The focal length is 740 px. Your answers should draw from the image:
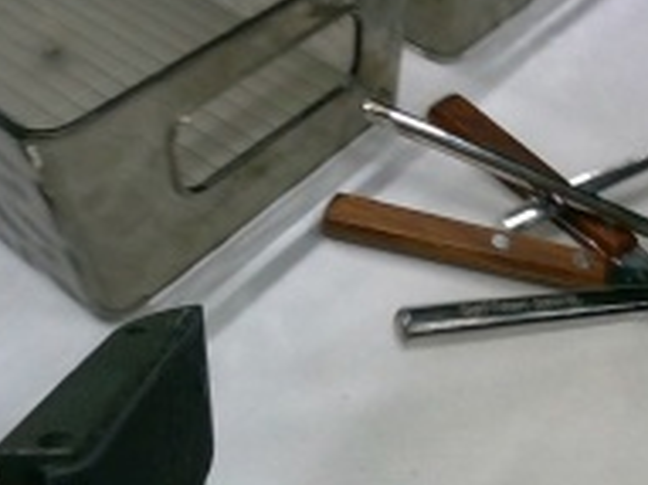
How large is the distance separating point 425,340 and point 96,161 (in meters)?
0.109

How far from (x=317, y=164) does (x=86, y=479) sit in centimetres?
21.8

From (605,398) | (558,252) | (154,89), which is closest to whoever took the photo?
(154,89)

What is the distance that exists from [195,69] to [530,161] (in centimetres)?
13.3

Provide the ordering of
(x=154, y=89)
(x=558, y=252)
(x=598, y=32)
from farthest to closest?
(x=598, y=32)
(x=558, y=252)
(x=154, y=89)

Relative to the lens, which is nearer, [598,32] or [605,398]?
[605,398]

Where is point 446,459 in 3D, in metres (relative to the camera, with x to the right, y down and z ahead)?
(0.035, 0.062, 0.203)

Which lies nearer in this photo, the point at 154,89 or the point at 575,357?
the point at 154,89

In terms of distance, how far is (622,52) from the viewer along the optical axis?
1.096ft

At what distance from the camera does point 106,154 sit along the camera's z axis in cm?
19.3

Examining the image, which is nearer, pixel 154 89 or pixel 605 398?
pixel 154 89

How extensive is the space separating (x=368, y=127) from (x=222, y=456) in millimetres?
143

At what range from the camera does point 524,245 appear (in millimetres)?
241

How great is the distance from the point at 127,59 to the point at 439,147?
0.143 meters

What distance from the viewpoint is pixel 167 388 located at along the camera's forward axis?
0.084 meters

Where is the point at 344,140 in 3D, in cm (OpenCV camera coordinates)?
(0.8, -3.8, 28.3)

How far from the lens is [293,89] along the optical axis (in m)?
0.268

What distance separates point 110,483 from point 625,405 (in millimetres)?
184

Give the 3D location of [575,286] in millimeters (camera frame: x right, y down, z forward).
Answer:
(83, 15, 236)

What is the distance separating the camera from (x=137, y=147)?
0.199 meters

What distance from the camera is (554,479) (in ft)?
0.648

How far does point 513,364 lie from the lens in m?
0.223

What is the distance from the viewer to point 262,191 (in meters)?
0.258
